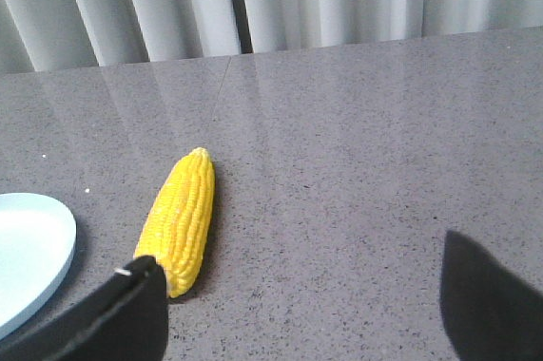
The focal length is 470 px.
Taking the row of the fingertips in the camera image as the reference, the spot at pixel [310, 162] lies above it.
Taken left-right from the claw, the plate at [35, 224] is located 25.2 cm to the left.
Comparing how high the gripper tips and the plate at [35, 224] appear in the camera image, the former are lower.
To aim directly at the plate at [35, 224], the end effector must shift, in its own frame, down.
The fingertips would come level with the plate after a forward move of 29.5 cm.
